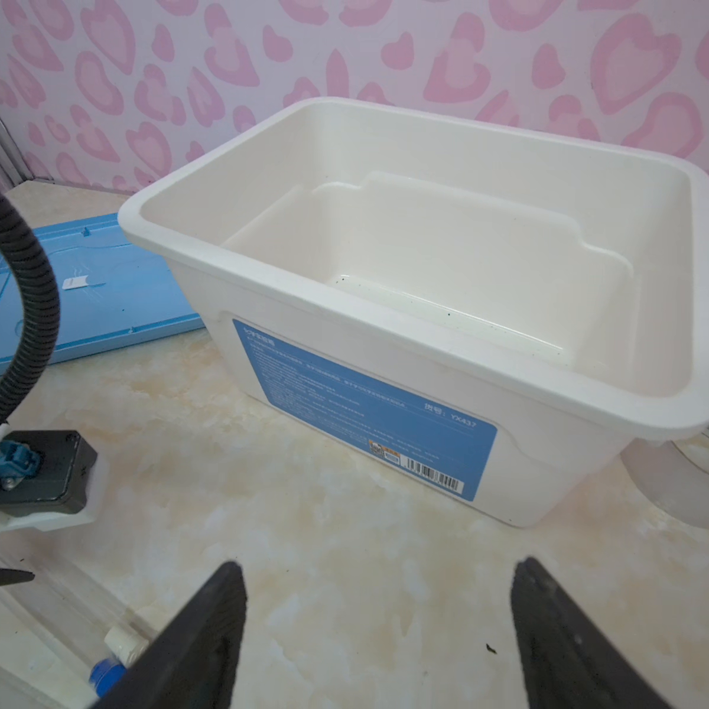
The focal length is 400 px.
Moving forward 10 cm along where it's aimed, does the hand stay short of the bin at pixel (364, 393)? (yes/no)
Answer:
yes
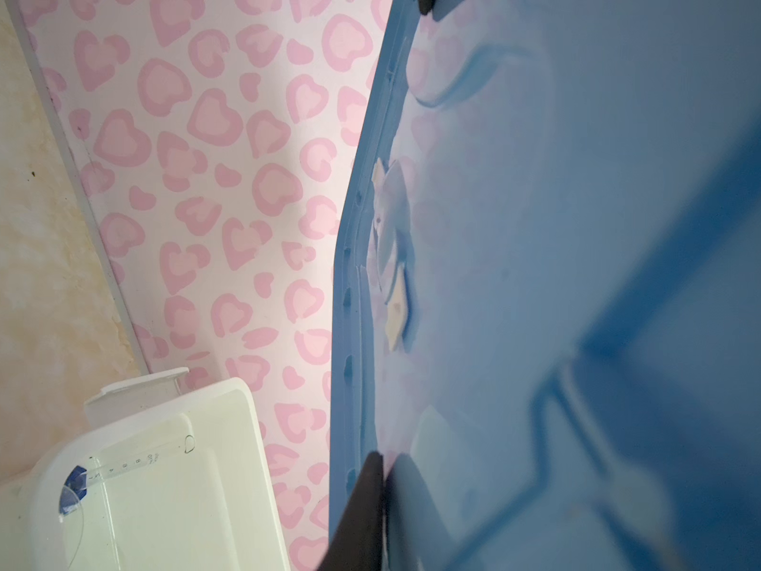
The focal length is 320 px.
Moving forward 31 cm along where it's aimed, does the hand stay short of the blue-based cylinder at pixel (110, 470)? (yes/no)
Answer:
no
